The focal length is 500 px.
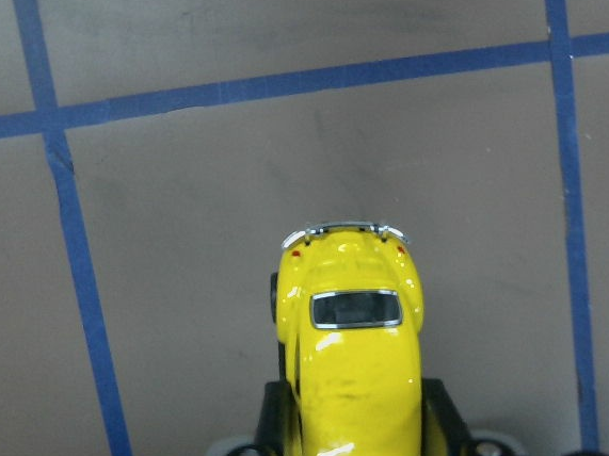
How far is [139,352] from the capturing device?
0.794 ft

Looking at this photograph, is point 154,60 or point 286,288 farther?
point 154,60

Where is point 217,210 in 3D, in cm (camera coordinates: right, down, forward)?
(-4.1, -0.8, 23.6)

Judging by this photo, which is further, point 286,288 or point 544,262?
point 544,262

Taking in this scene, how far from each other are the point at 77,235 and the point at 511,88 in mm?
217

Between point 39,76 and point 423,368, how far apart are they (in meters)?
0.23

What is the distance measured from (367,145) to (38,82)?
0.15m

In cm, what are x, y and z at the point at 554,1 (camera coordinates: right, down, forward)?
(11.8, -10.7, 23.2)

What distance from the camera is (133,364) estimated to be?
24.3 cm

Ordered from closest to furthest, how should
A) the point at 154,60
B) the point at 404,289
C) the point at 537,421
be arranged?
1. the point at 404,289
2. the point at 154,60
3. the point at 537,421

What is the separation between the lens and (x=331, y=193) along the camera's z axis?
237 millimetres

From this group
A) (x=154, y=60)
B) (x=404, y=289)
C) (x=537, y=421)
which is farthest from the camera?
(x=537, y=421)

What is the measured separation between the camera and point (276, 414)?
13.3cm

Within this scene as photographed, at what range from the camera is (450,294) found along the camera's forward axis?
0.806 feet

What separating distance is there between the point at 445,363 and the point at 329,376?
5.07 inches

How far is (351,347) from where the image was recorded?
142 millimetres

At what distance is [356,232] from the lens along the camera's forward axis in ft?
0.53

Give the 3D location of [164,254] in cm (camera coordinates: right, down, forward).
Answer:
(-6.6, 1.2, 23.7)

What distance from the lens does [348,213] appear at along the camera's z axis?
239mm

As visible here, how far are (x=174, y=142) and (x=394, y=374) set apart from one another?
0.489 ft

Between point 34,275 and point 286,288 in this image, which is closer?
point 286,288

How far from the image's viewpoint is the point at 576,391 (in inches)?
10.03

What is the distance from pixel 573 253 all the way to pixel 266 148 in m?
0.16
